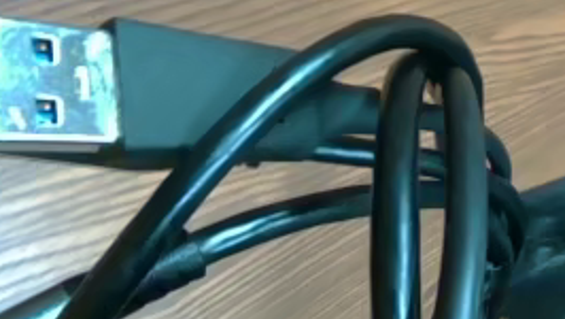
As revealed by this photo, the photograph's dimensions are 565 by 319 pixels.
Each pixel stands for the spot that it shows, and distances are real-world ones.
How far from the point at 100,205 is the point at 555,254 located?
31.1cm

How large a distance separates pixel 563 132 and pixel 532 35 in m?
0.109

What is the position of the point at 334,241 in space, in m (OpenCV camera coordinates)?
(0.036, 0.055, 0.463)

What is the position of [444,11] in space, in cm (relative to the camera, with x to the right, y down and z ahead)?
(14.9, -13.5, 61.9)

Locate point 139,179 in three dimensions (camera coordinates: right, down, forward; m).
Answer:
(-0.080, 0.012, 0.422)

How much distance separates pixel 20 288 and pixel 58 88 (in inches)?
11.99

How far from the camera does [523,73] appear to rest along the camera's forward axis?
641mm

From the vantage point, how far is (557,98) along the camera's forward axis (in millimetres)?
649

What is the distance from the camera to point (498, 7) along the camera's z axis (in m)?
0.660

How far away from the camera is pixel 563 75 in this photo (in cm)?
67.2

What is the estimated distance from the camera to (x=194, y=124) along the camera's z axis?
0.097m

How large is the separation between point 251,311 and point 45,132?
1.120 feet

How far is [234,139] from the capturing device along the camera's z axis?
0.295 feet

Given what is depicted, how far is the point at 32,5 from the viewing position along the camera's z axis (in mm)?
437

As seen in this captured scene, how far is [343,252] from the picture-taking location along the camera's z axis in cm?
46.4

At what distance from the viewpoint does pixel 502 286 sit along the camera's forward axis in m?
0.136
